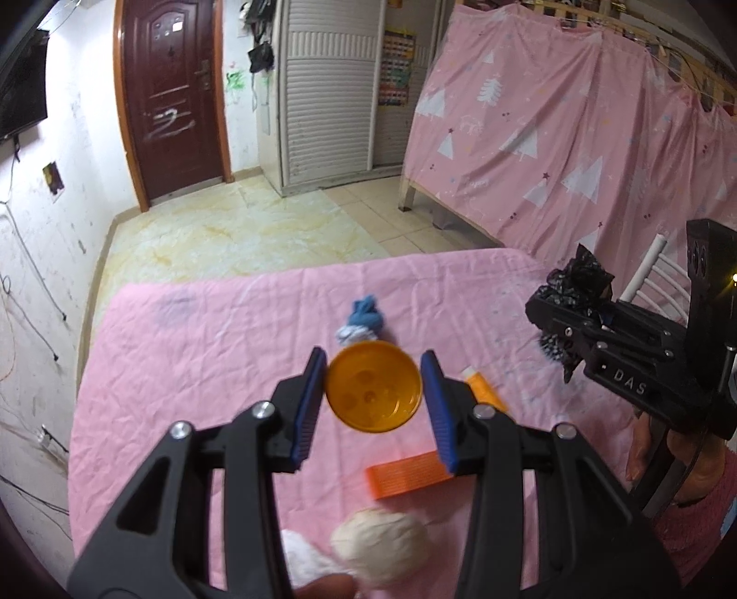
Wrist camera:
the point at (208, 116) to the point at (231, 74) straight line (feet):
1.3
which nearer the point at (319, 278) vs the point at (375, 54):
point at (319, 278)
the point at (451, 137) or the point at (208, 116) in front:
point at (451, 137)
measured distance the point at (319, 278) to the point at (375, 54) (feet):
6.8
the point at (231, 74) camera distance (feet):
5.0
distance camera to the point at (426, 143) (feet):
5.0
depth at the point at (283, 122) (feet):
5.1
